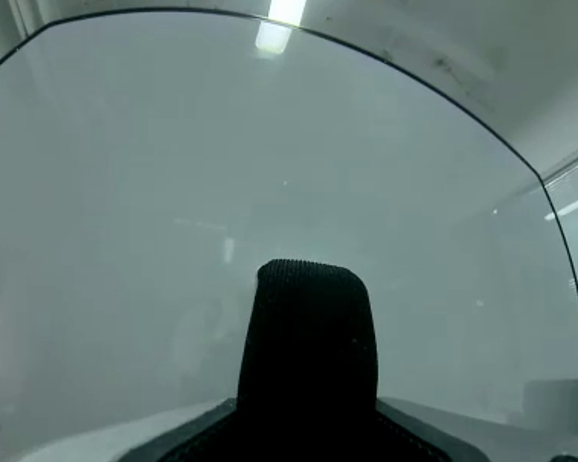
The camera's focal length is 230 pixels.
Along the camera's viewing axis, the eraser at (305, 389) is 6.8 centimetres out.
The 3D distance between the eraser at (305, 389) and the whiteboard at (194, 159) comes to 14.5 centimetres.
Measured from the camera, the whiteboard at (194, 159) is 14.6 centimetres away.
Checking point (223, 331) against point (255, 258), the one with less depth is point (223, 331).
